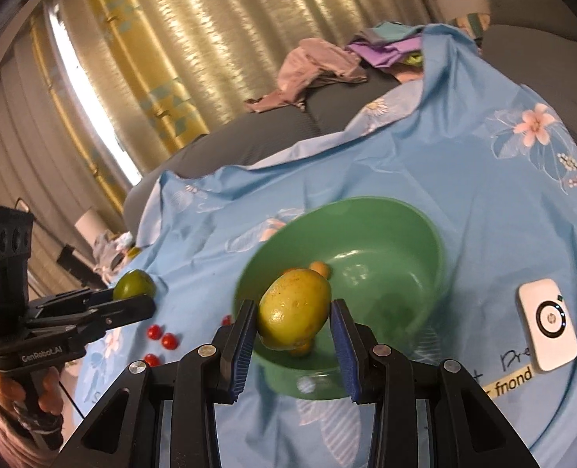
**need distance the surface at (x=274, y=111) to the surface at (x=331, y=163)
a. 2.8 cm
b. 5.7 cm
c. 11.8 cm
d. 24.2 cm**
d

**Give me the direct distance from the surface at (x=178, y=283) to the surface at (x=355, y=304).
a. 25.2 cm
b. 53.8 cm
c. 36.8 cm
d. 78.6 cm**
c

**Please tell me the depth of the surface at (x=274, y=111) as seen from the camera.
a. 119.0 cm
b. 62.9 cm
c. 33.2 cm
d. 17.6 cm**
b

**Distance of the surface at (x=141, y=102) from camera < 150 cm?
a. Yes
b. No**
a

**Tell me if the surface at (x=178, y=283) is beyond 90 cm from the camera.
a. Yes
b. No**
b

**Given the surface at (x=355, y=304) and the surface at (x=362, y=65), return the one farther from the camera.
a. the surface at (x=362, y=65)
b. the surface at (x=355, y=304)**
a

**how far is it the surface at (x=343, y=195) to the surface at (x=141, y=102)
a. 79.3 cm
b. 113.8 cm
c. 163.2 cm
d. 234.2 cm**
b

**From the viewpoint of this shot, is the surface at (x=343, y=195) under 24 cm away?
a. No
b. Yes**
a

